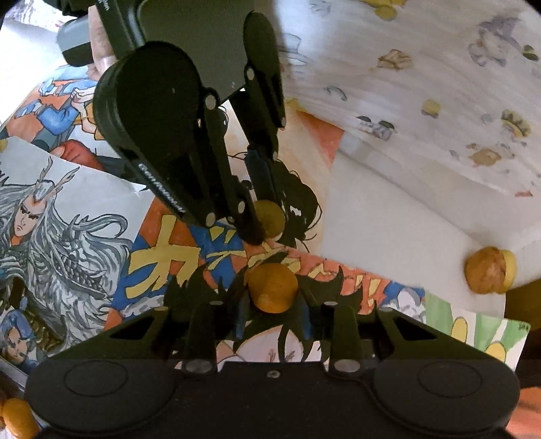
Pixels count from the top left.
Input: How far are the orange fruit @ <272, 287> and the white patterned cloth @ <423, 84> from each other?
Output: 0.189 m
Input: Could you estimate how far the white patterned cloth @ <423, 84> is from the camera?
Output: 0.146 m
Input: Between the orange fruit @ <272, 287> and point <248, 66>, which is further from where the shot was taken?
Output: The orange fruit @ <272, 287>
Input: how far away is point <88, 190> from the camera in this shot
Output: 0.155 m
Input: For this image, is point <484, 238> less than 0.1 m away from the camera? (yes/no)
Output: No
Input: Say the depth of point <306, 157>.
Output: 0.235 m
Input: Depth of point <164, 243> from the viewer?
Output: 0.164 m
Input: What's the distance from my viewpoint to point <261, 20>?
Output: 0.110 m
